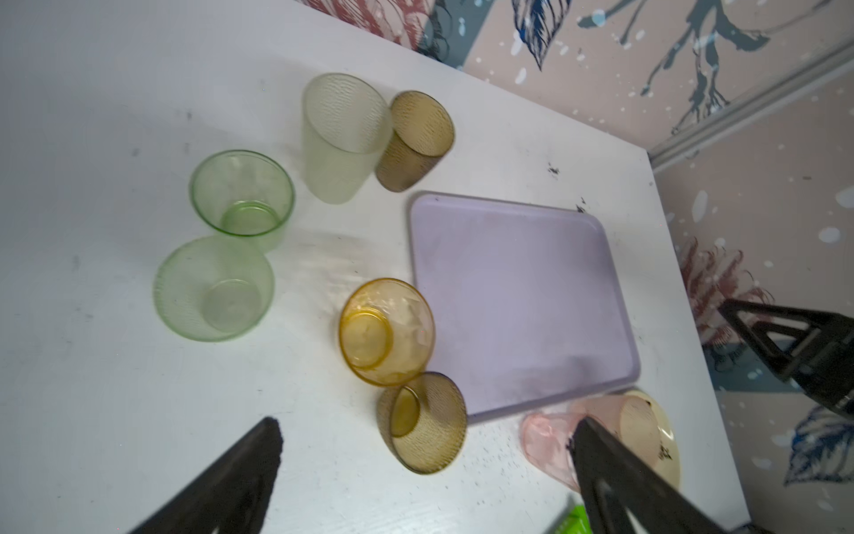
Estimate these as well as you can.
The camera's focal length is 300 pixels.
Question: Does the end effector need a leftward or rightward shift to align with the lilac tray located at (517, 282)?
A. left B. right
Answer: B.

Question: Along the approach direction, how far is the lilac tray past the fingertips?
A. 67.7cm B. 31.5cm C. 145.2cm D. 14.7cm
Answer: B.

